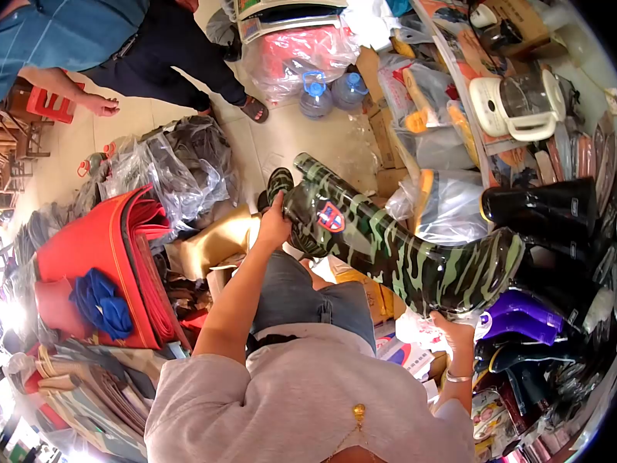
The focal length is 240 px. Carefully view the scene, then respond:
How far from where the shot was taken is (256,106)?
3.584 feet

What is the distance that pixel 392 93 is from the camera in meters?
0.705

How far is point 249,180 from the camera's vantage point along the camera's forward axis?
121.9 centimetres

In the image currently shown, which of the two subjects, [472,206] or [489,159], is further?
[472,206]

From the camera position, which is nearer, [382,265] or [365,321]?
[382,265]

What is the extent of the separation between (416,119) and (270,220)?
0.622m

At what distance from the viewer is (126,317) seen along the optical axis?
18.10 inches

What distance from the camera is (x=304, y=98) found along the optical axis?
968 millimetres

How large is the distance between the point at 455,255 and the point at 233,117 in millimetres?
1206

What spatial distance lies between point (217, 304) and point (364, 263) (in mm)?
275

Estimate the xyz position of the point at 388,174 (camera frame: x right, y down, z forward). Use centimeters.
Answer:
(37.4, -26.4, 103.6)

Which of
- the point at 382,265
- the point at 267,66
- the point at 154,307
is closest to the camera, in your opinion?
the point at 382,265

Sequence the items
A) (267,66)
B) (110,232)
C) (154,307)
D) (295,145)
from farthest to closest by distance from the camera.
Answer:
1. (295,145)
2. (267,66)
3. (154,307)
4. (110,232)

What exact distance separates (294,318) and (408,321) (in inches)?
9.54

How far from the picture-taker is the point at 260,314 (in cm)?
49.1

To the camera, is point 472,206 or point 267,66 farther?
point 267,66

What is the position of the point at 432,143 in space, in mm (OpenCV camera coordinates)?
(427, -295, 686)

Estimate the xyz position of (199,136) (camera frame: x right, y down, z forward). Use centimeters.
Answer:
(-45.4, -40.8, 86.9)

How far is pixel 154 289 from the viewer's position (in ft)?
1.862

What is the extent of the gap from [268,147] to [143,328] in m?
1.034

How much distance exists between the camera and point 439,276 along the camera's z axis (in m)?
0.309

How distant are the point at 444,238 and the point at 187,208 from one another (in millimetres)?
936

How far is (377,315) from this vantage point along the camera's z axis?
0.950 m
